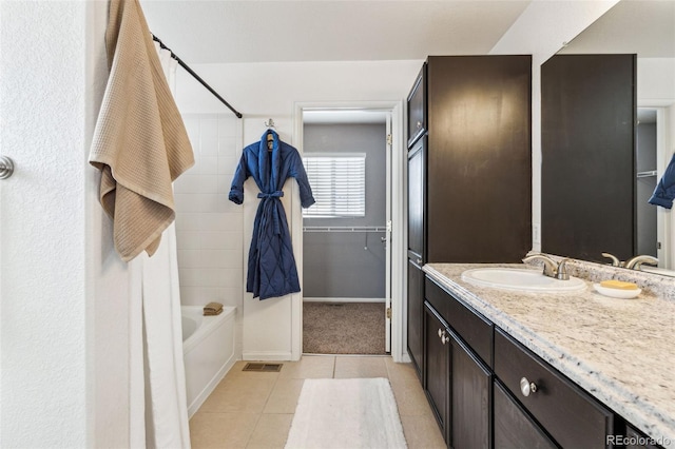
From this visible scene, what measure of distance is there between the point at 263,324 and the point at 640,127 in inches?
94.9

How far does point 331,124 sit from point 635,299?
11.3ft

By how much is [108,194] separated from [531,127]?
1960 mm

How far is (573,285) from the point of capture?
1.07 m

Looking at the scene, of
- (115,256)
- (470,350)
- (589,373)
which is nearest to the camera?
(589,373)

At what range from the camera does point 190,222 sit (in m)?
2.31

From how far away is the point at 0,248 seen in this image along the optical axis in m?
0.79

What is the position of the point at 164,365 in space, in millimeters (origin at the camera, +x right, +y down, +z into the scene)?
(-662, 537, 1092)

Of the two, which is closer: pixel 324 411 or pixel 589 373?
pixel 589 373

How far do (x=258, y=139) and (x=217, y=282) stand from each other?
1.20m

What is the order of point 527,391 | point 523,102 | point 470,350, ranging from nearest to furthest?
point 527,391 → point 470,350 → point 523,102

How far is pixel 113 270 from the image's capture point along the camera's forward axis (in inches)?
34.4

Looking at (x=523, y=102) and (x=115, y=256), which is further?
(x=523, y=102)

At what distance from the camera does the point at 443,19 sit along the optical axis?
176 cm

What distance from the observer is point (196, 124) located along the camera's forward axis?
2295 millimetres

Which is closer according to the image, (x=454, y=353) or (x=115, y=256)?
(x=115, y=256)

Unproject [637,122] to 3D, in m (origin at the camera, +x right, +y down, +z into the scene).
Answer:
(1.09, -0.37, 1.04)

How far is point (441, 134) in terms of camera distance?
1.61 meters

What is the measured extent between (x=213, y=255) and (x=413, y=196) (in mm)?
1625

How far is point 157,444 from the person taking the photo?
41.9 inches

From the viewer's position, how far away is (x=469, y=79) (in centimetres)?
159

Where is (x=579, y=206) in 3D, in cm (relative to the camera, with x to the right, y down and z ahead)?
(113, -9, 134)

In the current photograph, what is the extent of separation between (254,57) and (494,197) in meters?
1.99
